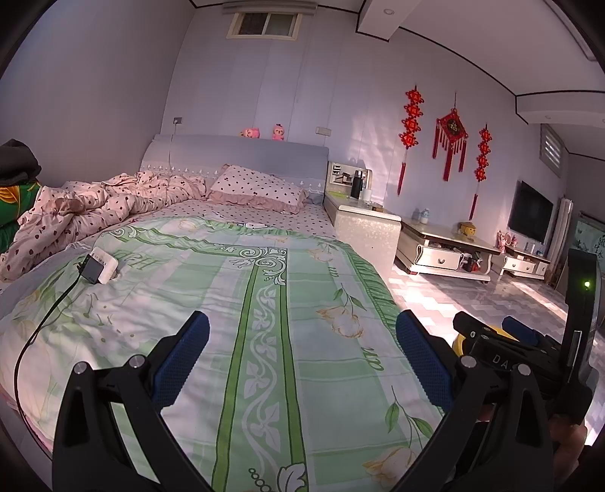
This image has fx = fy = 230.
**Depth of point (442, 234) from the viewer?
[A] 433 centimetres [B] 110 centimetres [C] 218 centimetres [D] 857 centimetres**
C

**quick check: point (397, 59) or the bed located at (227, 288) closer to cam?
[A] the bed located at (227, 288) [B] point (397, 59)**
A

**Could you check which is nearer to the camera, point (365, 230) or point (370, 154)?
[A] point (365, 230) [B] point (370, 154)**
A

**what is distance of point (383, 406) to the camera
[A] 26 centimetres [B] 13 centimetres**
A

**what depth is point (349, 411) at
[A] 41 centimetres [B] 26 centimetres**
B

**How far does point (388, 86) lie from the point of view of this shot?
[A] 212 centimetres [B] 739 centimetres [C] 114 centimetres [D] 396 centimetres**
A

